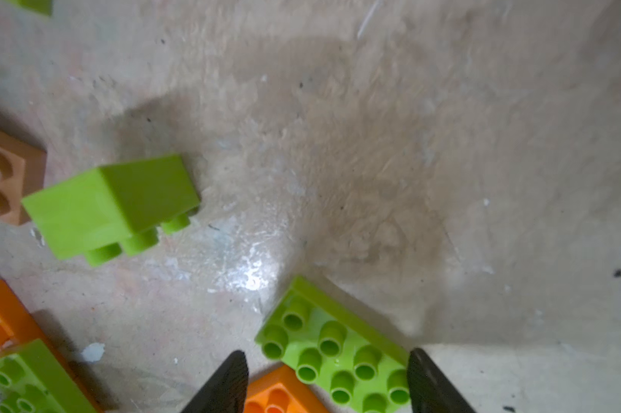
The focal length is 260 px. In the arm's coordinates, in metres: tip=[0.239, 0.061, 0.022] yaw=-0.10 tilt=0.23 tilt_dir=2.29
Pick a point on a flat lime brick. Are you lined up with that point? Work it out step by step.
Flat lime brick: at (332, 355)
Going straight down, the gripper lands at: (327, 360)
Error right in the image ≈ 0.002 m
Error up in the image ≈ 0.004 m
Image right, in the arm's axes = (cos(yaw), sin(yaw)) = (cos(-0.10), sin(-0.10)) = (0.995, -0.100)
Image up, in the arm's axes = (-sin(yaw), cos(yaw)) = (0.100, 0.995)
Move = error right × image right + error up × image up = 0.002 × (0.995, -0.100) + 0.004 × (0.100, 0.995) = (0.002, 0.004) m
Goal = tip + move = (0.239, 0.061) + (0.002, 0.004) = (0.241, 0.065) m
Distance to move = √(0.002² + 0.004²) = 0.004 m
Lined up (within 0.02 m)? 0.004 < 0.02, so yes
